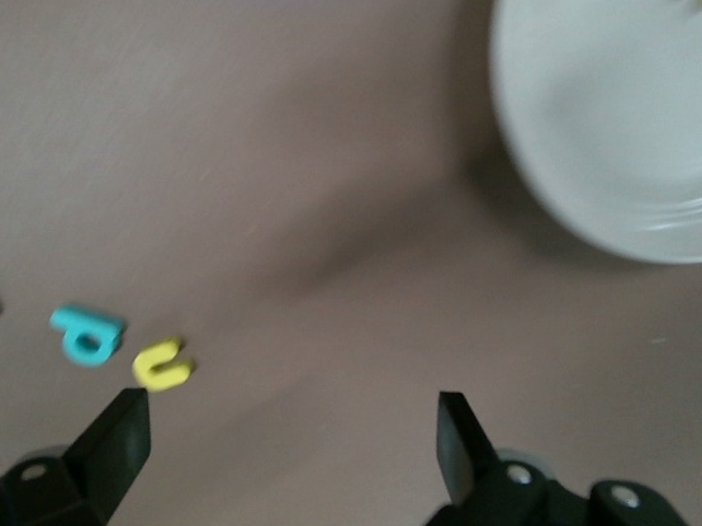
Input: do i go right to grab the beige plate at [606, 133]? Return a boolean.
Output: True
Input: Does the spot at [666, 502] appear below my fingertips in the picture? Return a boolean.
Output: True
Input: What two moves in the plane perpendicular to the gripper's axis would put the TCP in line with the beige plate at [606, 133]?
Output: Right by 13.8 centimetres, up by 9.4 centimetres
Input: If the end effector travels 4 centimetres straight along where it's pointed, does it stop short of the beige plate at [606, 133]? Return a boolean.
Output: True
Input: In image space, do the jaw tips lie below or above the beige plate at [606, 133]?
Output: Below
